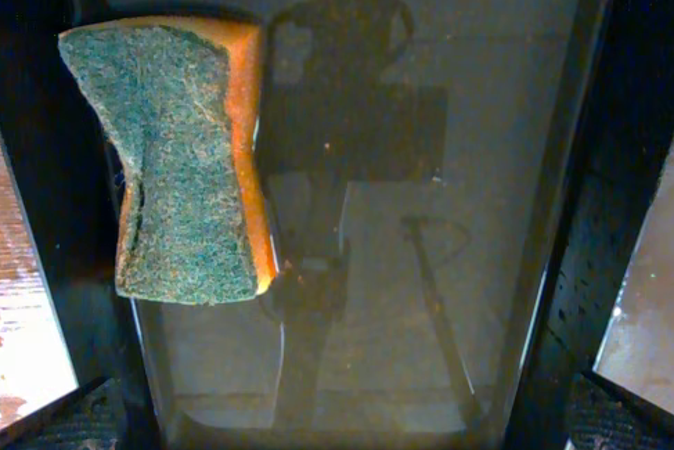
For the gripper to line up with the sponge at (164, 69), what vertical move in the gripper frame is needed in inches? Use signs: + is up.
2.4
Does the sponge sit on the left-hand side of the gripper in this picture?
yep
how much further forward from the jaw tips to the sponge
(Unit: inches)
2.1
